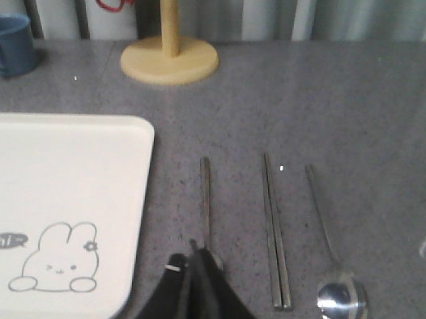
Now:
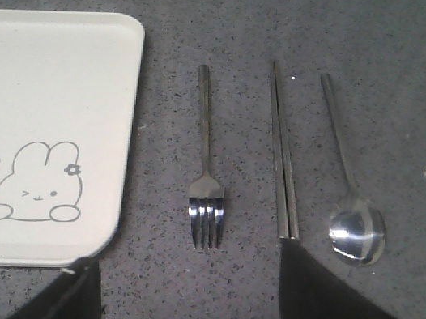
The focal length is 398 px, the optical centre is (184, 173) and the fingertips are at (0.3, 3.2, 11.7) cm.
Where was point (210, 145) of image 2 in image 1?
[210, 225]
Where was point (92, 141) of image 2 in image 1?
[108, 222]
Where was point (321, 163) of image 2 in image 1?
[308, 240]
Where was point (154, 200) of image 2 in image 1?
[161, 273]
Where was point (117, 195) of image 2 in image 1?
[129, 269]
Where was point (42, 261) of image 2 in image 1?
out of view
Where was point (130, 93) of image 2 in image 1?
[142, 182]
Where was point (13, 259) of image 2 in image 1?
out of view
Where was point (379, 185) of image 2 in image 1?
[360, 259]
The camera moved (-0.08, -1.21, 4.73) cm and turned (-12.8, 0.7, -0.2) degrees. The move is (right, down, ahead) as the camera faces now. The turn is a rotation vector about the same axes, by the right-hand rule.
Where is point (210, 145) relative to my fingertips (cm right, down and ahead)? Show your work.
In image 1: (210, 225)
Lens distortion: small
Without the rotation = (210, 225) rotated by (12.8, -0.7, 0.2) degrees = (205, 136)
Parallax in y = 136 - 145 = -9 px, too small to triangulate
Estimated depth ≈ 31.4 cm
Right of the camera = (x - centre x) × depth / focal length = (210 - 184) × 31.4 / 398 = 2.1 cm
Down from the camera = (y - centre y) × depth / focal length = (145 - 173) × 31.4 / 398 = -2.2 cm
From the fingertips = (right, down, depth) - fingertips = (2.1, -2.2, 31.4) - (0.3, 3.2, 11.7) = (1.8, -5.4, 19.7) cm
Between the fingers? no
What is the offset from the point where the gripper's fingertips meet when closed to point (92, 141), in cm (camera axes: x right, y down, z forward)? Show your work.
In image 1: (108, 222)
Lens distortion: small
Without the rotation = (108, 222) rotated by (12.8, -0.7, 0.2) degrees = (103, 132)
Parallax in x = 103 - 92 = 11 px
Pixels from centre = 103 - 184 = -81 px
Depth = (focal length × move right - pixels from centre × move ahead) / parallax = (398 × (-0.08) - (-81) × 4.73) / 11 = (-31.84 - (-383.13)) / 11 = 351.29 / 11 = 31.9 cm
Right of the camera = (x - centre x) × depth / focal length = (92 - 184) × 31.9 / 398 = -7.4 cm
Down from the camera = (y - centre y) × depth / focal length = (141 - 173) × 31.9 / 398 = -2.6 cm
From the fingertips = (right, down, depth) - fingertips = (-7.4, -2.6, 31.9) - (0.3, 3.2, 11.7) = (-7.7, -5.8, 20.2) cm
Between the fingers? no
